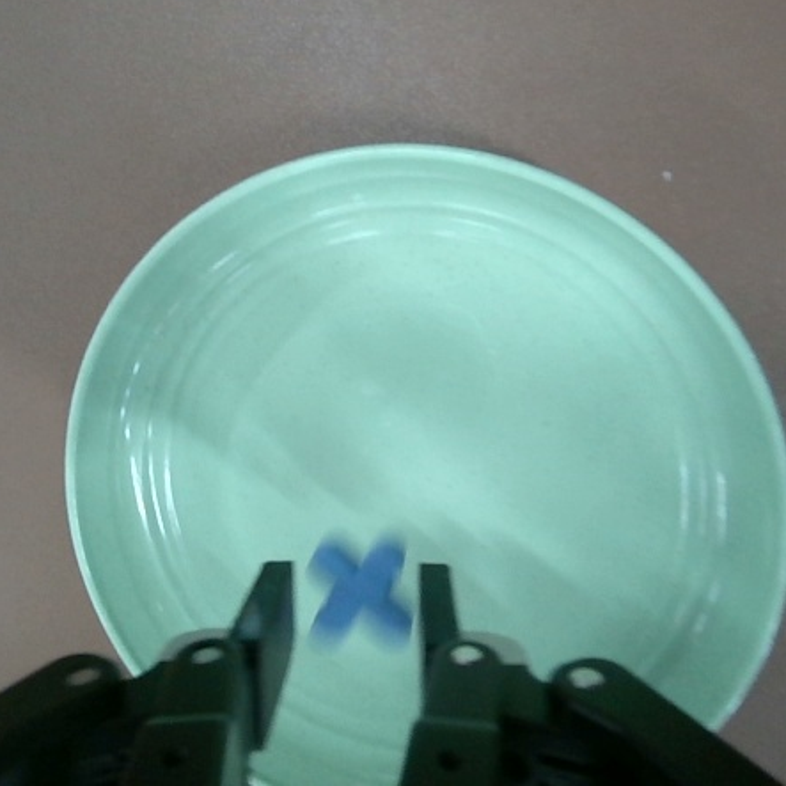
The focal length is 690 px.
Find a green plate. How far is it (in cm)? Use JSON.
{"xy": [428, 346], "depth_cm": 20.0}
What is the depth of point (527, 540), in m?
0.21
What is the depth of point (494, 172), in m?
0.17
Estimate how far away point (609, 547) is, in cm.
20.1
